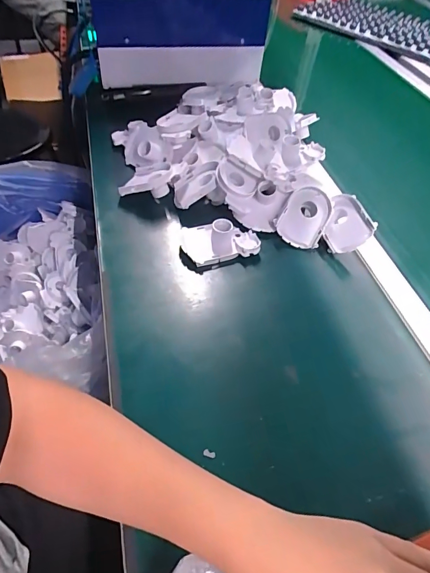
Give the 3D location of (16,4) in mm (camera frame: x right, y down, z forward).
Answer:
(-713, -1013, 1379)

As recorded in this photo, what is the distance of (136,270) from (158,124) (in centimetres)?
26.9

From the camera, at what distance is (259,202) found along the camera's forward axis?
0.545 meters

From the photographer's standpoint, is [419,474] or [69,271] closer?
[419,474]

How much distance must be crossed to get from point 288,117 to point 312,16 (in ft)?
2.321

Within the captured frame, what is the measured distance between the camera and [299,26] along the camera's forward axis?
1206mm

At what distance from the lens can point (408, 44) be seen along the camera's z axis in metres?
1.009

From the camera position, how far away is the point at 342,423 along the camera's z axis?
384mm

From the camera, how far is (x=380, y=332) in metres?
0.456

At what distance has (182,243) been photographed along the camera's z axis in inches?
19.86

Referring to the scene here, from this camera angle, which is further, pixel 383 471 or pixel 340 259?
pixel 340 259

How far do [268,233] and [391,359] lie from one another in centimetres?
22.4

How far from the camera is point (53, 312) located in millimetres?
707

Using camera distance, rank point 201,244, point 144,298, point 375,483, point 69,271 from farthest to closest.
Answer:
point 69,271, point 201,244, point 144,298, point 375,483

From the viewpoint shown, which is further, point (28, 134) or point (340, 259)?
point (28, 134)

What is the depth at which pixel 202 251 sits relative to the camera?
498mm

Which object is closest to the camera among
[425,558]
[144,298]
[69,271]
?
[425,558]

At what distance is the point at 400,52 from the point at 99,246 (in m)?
0.980

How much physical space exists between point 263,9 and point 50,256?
2.096 ft

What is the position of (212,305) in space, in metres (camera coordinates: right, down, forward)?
(-0.003, 0.023, 0.465)

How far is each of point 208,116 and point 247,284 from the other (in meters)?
0.302

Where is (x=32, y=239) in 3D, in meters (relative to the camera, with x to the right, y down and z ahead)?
(-0.391, -0.100, 0.822)

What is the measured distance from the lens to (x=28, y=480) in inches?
10.80
